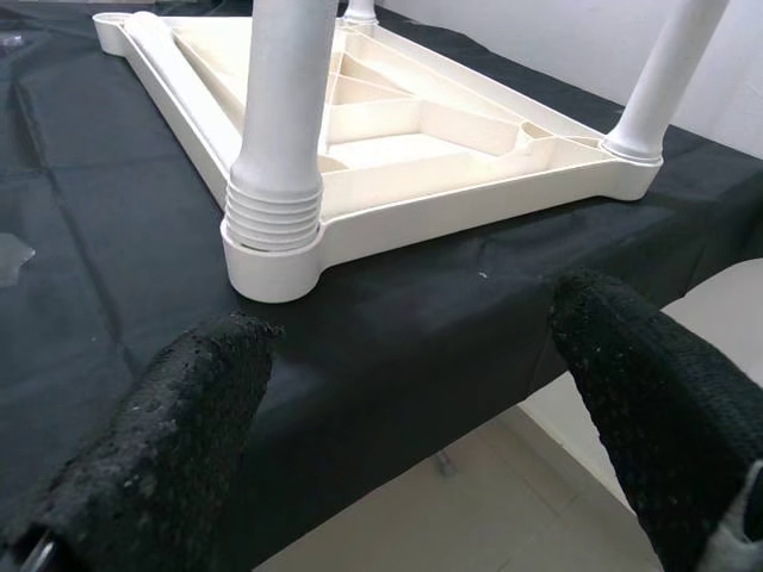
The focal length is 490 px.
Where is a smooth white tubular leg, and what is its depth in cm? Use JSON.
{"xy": [277, 184], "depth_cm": 22.9}
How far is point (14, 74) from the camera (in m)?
0.468
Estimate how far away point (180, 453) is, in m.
0.062
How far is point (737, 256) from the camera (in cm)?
55.2
